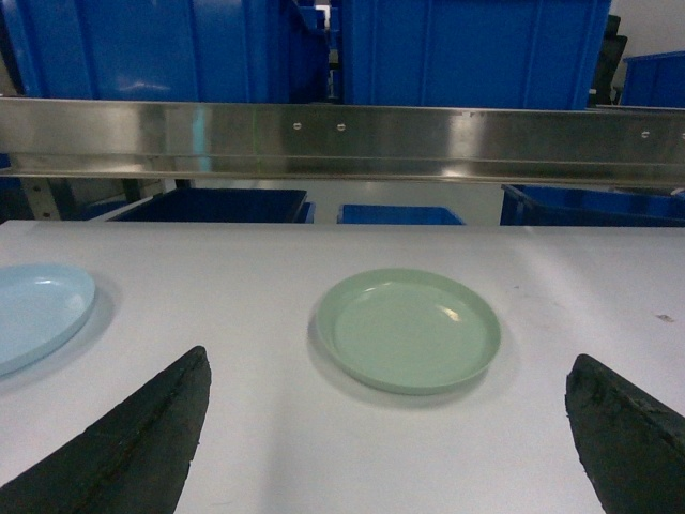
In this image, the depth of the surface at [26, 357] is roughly 374 millimetres.
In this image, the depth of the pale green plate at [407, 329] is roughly 446 millimetres.
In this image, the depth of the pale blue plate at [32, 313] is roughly 449 millimetres.
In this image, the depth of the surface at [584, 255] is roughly 603 millimetres.
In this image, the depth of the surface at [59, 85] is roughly 547 millimetres.
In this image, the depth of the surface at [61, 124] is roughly 552 millimetres.
